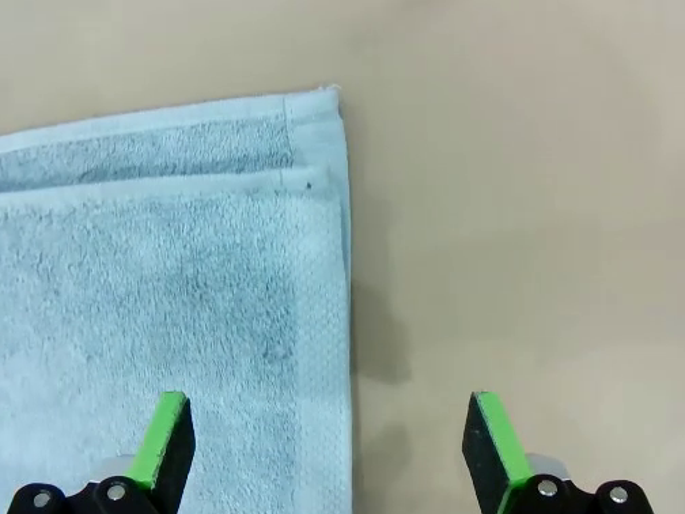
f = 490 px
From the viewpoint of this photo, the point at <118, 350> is 168 millimeters away.
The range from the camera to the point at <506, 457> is 99 millimeters.
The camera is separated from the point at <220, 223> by 162 millimeters.
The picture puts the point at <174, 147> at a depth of 159 millimeters.
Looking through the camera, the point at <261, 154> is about 160 millimeters away.
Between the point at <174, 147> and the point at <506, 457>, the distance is 138 millimeters.
